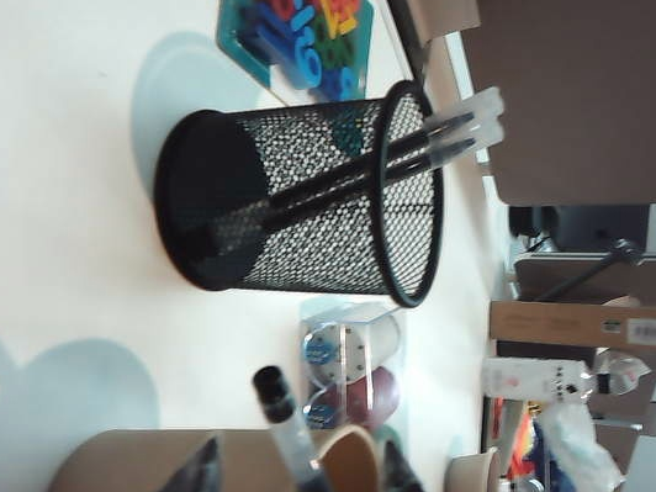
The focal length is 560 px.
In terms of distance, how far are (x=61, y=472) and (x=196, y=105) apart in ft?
0.50

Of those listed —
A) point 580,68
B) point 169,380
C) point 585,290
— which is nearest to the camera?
point 169,380

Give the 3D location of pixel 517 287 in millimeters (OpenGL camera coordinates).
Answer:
(429, -95, -1252)

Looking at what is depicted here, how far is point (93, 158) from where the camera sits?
200 millimetres

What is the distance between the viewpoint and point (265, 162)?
21.9 cm

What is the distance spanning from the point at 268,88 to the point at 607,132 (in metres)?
0.59

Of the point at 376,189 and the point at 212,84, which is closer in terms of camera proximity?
the point at 376,189

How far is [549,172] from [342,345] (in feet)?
2.05

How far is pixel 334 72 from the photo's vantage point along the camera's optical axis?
0.35 m

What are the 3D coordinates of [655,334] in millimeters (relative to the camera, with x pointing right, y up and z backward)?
(518, -141, -870)

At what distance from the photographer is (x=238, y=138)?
226mm

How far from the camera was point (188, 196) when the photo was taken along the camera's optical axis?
0.23m

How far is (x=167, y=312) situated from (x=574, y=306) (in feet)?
2.78

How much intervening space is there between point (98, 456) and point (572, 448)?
1.65m

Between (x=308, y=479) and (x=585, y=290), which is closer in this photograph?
(x=308, y=479)

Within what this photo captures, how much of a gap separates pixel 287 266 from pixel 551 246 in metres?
1.49

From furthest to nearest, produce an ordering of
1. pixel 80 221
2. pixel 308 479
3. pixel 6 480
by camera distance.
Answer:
pixel 80 221 > pixel 6 480 > pixel 308 479

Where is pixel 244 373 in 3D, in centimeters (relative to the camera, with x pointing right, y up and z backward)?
(-4.2, -6.4, -28.5)

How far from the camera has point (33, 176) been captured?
180 mm

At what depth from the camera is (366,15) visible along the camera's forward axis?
0.43 metres

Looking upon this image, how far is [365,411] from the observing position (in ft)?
1.09

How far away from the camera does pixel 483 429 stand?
91.5 centimetres

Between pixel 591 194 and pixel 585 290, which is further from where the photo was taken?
pixel 585 290
